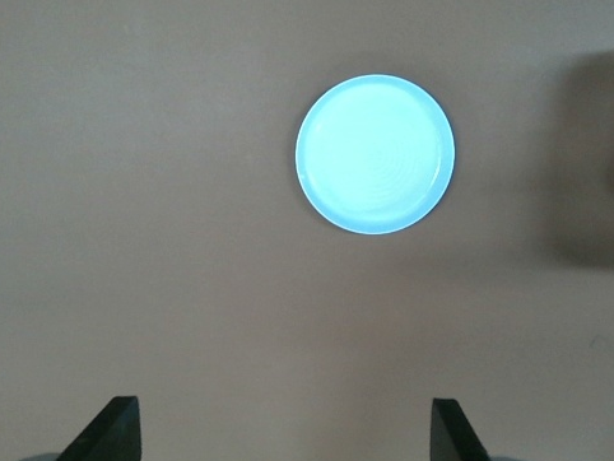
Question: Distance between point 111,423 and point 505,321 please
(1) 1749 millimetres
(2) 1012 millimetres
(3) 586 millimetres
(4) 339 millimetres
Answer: (3)

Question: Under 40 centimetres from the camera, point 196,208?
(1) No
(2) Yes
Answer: (1)

